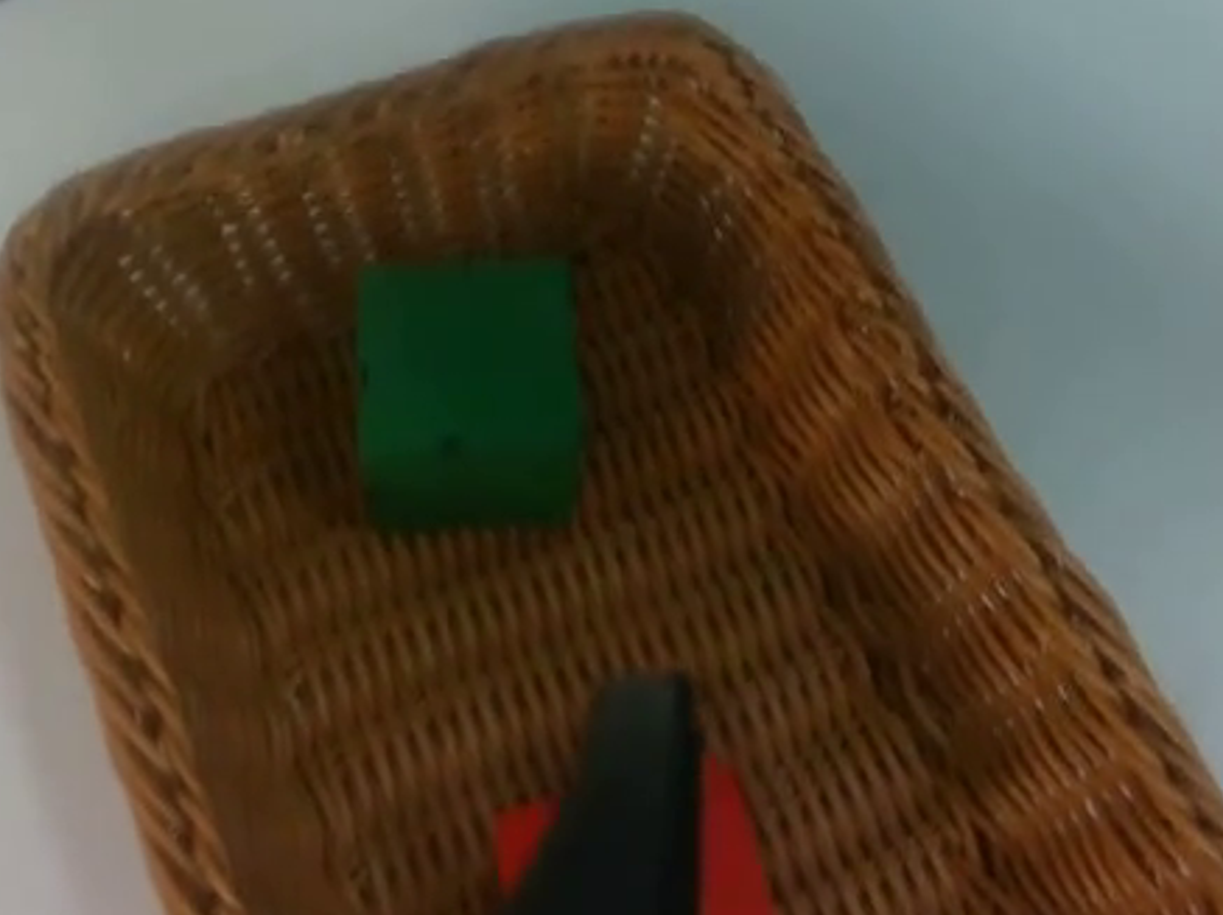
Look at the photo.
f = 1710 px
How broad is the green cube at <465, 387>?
5 cm
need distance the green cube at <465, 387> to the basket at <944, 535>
11 cm
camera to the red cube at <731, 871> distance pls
33 cm
